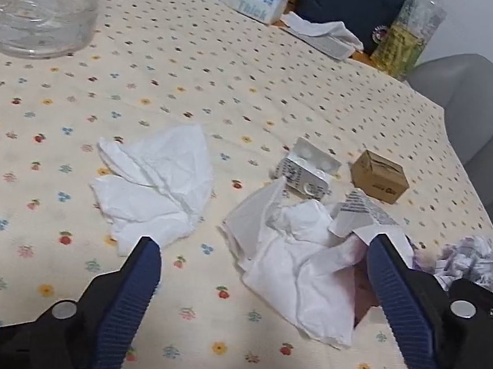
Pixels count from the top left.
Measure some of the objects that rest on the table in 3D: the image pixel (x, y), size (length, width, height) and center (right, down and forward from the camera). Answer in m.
1. white crumpled tissue: [160, 189]; [0.075, 0.074, 0.020]; [-0.055, 0.000, 0.206] m

